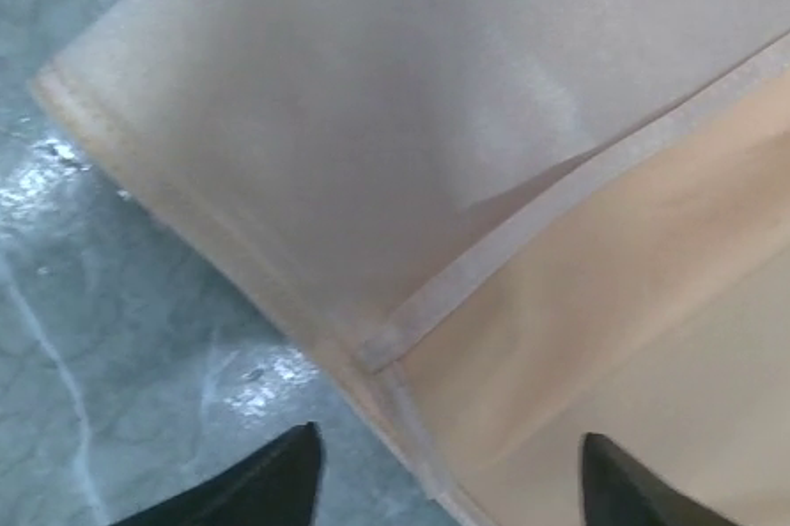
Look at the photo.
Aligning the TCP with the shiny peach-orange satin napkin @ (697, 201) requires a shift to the right.
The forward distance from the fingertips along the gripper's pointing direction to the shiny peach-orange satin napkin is 0.074 m.
